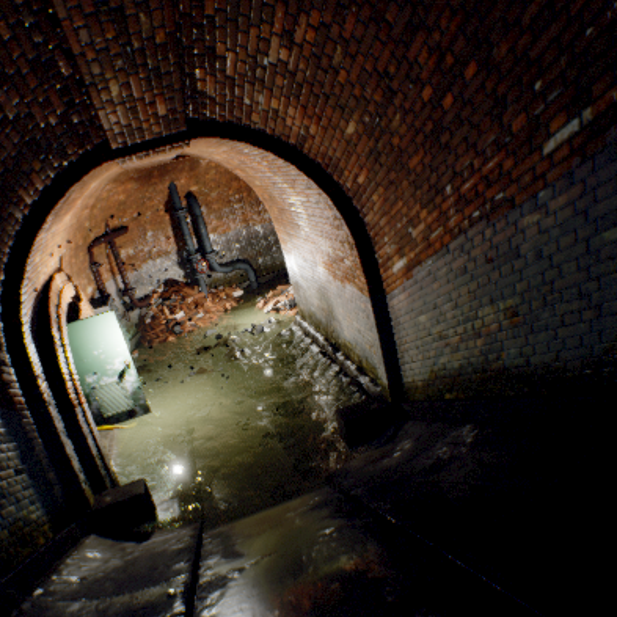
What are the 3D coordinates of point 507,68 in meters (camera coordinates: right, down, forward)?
(1.24, -1.50, 3.37)

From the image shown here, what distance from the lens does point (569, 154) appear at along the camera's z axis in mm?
3222

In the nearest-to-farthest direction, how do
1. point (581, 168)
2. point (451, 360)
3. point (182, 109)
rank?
point (581, 168), point (182, 109), point (451, 360)

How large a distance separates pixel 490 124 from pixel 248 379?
7.78m

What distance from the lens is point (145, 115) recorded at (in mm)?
4808

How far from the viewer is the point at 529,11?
120 inches

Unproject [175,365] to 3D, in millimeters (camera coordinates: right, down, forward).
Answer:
(-3135, 1332, 11439)

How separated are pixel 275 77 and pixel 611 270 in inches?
127

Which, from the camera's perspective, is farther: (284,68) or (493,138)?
(284,68)

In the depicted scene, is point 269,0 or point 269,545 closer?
point 269,0

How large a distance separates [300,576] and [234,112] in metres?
4.40

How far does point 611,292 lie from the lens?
325cm

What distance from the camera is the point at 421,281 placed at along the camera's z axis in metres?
5.52

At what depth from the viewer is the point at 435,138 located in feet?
14.1

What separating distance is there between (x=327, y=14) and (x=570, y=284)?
2.63m

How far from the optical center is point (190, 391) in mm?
10532

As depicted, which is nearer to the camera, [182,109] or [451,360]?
[182,109]

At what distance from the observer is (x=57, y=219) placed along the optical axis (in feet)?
22.0

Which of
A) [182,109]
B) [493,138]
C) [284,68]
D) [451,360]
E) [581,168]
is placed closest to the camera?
[581,168]

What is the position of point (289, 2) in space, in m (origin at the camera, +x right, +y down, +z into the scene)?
(-0.16, -2.28, 3.88)

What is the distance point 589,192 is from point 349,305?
5079mm

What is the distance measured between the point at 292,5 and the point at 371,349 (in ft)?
16.3

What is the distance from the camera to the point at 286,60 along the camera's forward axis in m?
4.47
